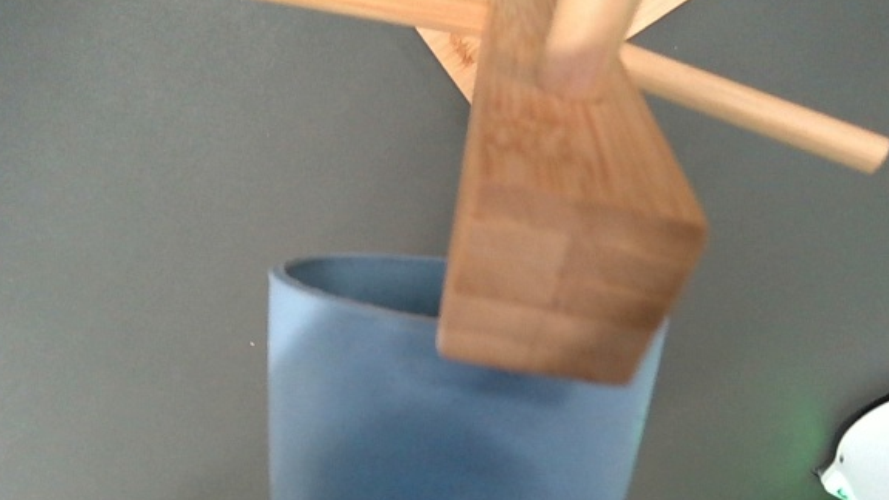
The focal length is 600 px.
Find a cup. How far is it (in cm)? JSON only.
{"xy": [446, 494], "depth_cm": 9.6}
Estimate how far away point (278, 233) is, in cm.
46.4
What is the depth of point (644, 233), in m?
0.07
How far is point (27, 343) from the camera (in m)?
0.55
